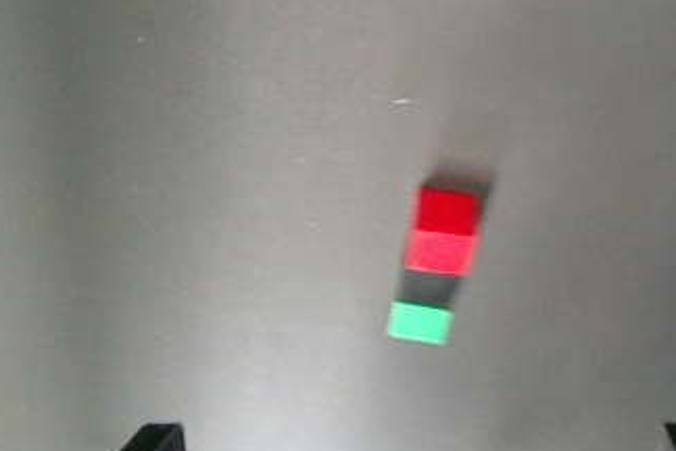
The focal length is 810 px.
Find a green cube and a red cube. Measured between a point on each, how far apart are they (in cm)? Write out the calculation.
Green cube: at (420, 322), depth ≈ 55.1 cm
Red cube: at (443, 239), depth ≈ 46.0 cm
Offset in the image plane ≈ 6.7 cm
Depth offset = 55.1 − 46.0 = 9.1 cm
Total distance = √(offset in the image plane² + depth offset²) = √(6.7² + 9.1²) = 11.3 cm
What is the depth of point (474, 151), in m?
0.460
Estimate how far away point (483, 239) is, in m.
0.507
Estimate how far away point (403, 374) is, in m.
0.607
